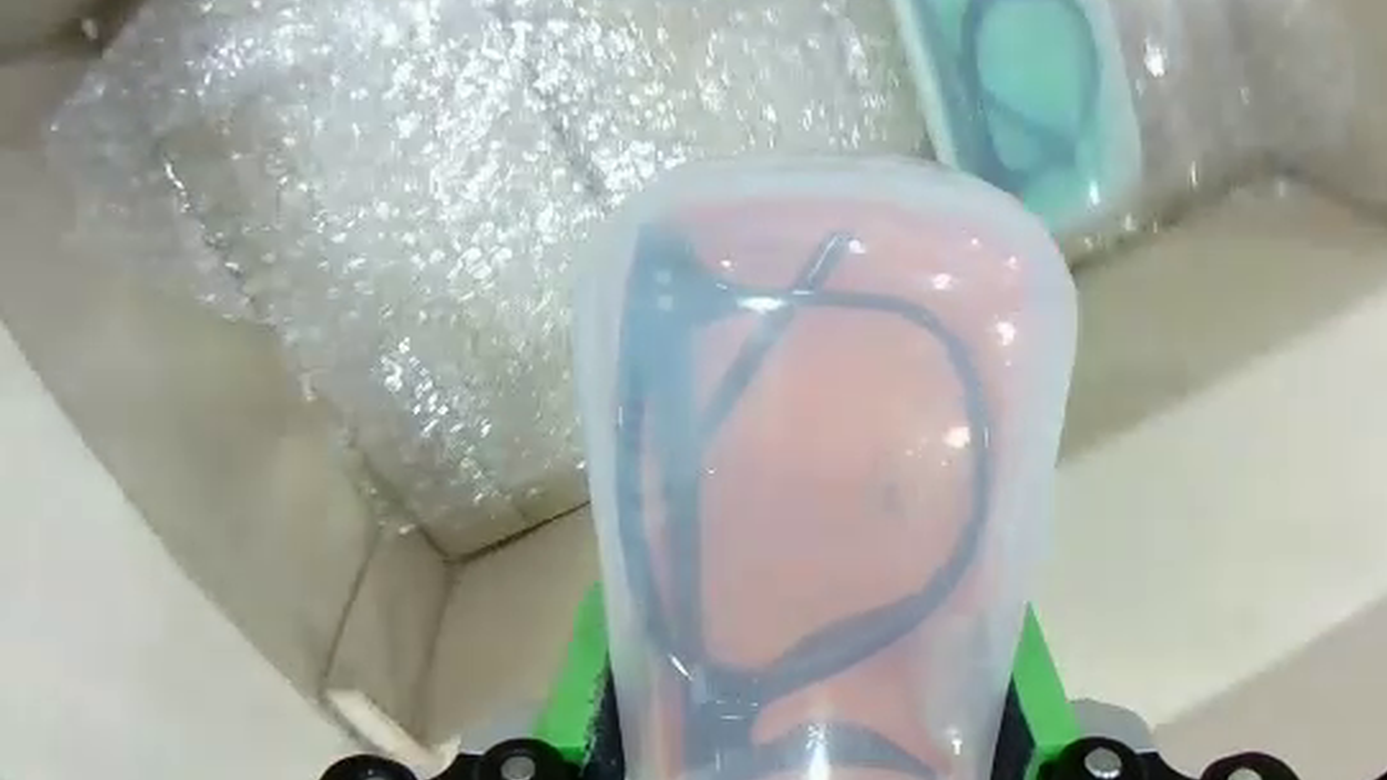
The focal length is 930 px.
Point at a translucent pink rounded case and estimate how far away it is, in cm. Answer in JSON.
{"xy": [820, 551], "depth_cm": 11.6}
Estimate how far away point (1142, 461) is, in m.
0.243
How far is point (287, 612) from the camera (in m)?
0.237
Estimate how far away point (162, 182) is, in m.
0.229
